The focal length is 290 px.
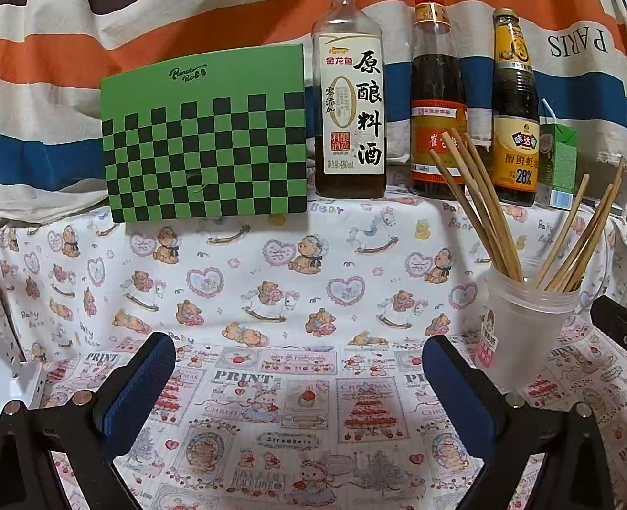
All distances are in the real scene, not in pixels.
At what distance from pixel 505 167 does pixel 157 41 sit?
0.406 m

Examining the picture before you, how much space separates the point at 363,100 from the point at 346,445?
0.936ft

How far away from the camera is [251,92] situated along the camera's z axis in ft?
0.611

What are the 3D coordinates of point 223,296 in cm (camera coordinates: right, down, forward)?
(-8.6, 4.0, 26.9)

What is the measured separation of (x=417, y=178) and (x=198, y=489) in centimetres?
33.3

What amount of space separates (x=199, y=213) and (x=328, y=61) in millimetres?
179

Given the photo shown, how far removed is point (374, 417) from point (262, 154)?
22.0cm

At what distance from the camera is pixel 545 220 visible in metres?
0.258

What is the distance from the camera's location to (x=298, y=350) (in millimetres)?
290

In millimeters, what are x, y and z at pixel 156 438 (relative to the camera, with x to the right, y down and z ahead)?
(-116, 140, 167)

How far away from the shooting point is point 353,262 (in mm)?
266

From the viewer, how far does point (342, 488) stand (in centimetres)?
14.3

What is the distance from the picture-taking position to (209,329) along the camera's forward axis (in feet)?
0.925

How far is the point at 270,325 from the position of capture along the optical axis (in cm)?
28.6

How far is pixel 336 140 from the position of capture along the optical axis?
25.5 centimetres

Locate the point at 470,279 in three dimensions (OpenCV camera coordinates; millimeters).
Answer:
(167, 27, 280)

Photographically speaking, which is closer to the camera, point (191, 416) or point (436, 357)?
point (436, 357)

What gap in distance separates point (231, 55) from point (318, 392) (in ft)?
0.911

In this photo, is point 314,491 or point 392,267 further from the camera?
point 392,267

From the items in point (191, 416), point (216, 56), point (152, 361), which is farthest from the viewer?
point (191, 416)

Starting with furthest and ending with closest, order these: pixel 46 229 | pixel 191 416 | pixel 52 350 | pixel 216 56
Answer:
pixel 52 350, pixel 46 229, pixel 191 416, pixel 216 56

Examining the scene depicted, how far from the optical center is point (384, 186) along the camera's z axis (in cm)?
27.9

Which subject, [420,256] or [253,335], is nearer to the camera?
[420,256]
